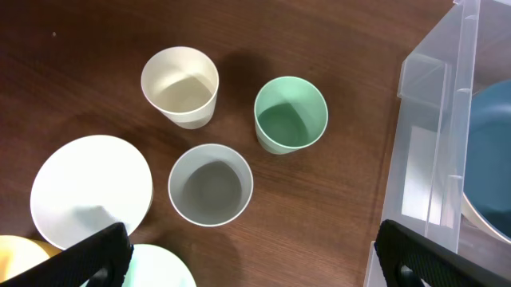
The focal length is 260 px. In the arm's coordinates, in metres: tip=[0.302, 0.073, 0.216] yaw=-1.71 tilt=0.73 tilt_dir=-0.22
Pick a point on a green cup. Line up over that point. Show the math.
Green cup: pixel (290, 108)
Spot straight below the gripper: (241, 222)
Error right in the image: about 0.059 m
Error up in the image: about 0.141 m
Image right, in the arm's axes = (cos(yaw), sin(yaw)) = (cos(-1.71), sin(-1.71)) = (-0.139, -0.990)
Image up, in the arm's axes = (-sin(yaw), cos(yaw)) = (0.990, -0.139)
Move = error right * image right + error up * image up = 0.059 * (-0.139, -0.990) + 0.141 * (0.990, -0.139) = (0.131, -0.078) m
New position = tip + move = (0.302, 0.073) + (0.131, -0.078) = (0.433, -0.005) m
Distance to move = sqrt(0.131^2 + (-0.078)^2) = 0.152 m
Already lined up (within 0.02 m)? 0.152 >= 0.02, so no
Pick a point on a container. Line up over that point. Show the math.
Container: pixel (457, 63)
Spot straight below the gripper: (241, 222)
Error right in the image: about 0.195 m
Error up in the image: about 0.145 m
Image right, in the arm's axes = (cos(yaw), sin(yaw)) = (cos(-1.71), sin(-1.71)) = (-0.139, -0.990)
Image up, in the arm's axes = (-sin(yaw), cos(yaw)) = (0.990, -0.139)
Move = error right * image right + error up * image up = 0.195 * (-0.139, -0.990) + 0.145 * (0.990, -0.139) = (0.116, -0.213) m
New position = tip + move = (0.302, 0.073) + (0.116, -0.213) = (0.418, -0.140) m
Distance to move = sqrt(0.116^2 + (-0.213)^2) = 0.243 m
Already lined up (within 0.02 m)? 0.243 >= 0.02, so no
